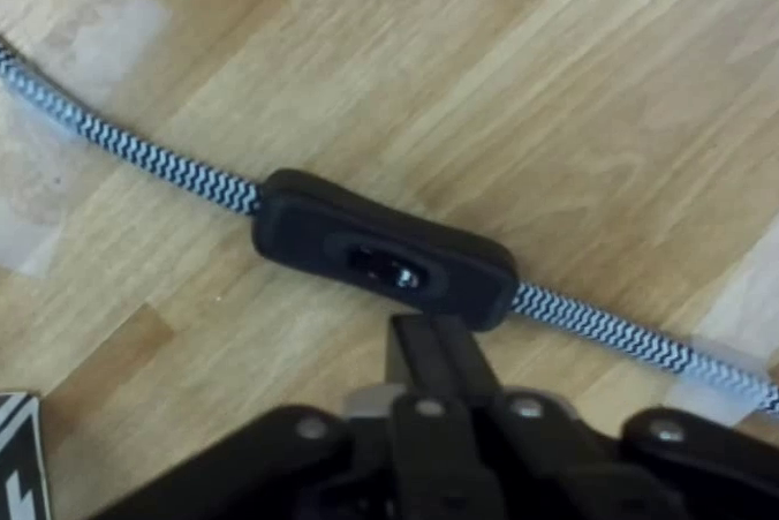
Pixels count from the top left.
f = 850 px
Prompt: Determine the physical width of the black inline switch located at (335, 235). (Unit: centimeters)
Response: 1.9 cm

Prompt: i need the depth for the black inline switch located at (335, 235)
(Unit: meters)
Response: 0.178 m

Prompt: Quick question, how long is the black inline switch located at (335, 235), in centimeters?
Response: 5.7 cm

